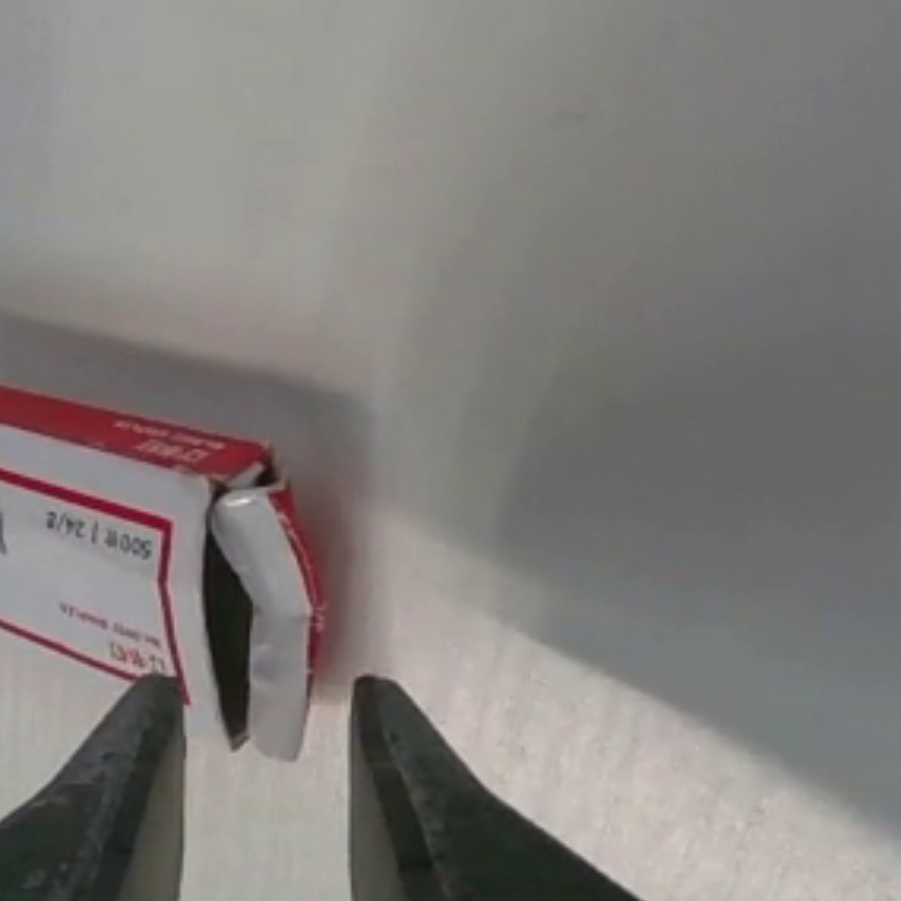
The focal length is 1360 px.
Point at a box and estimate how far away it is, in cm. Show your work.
Position in the image: (77, 526)
Opposite edges: (65, 661), (120, 415)
Span in the image = sqrt((120 - 65)^2 + (661 - 415)^2) = 252 px
True span ≈ 3.6 cm
Distance = focal length * true span / span in the image = 1360 * 3.6 / 252 = 19.4 cm
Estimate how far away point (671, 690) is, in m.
0.148
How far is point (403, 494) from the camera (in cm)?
16.5
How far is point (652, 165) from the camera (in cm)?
13.6
